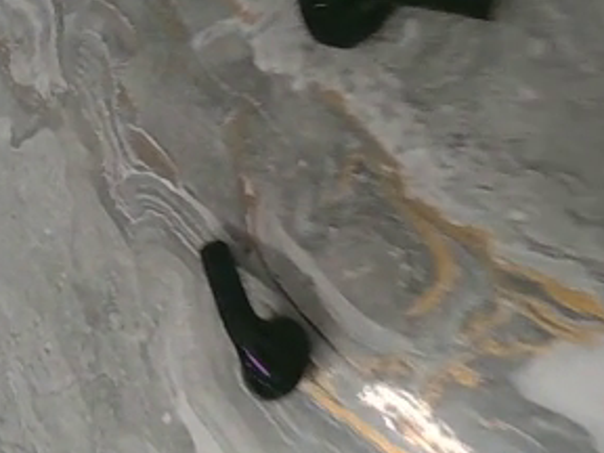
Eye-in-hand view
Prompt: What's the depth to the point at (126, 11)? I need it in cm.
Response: 16.5 centimeters

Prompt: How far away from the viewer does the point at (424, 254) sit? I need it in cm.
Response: 14.0 centimeters

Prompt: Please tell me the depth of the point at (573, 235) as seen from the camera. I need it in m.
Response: 0.128 meters

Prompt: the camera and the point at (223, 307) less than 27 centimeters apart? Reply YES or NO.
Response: YES

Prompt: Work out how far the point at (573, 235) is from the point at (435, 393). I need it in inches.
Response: 1.4 inches

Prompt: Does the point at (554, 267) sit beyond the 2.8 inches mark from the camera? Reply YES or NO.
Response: YES

